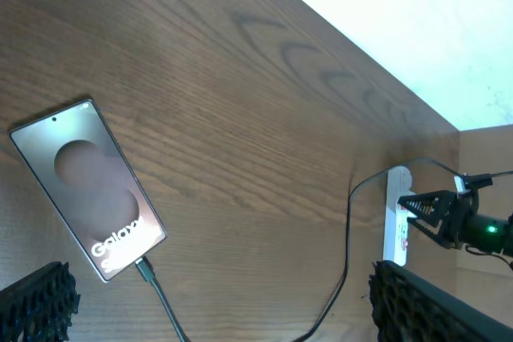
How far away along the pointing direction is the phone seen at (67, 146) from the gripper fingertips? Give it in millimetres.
191
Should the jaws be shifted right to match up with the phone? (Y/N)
N
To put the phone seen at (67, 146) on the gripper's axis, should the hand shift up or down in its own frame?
down
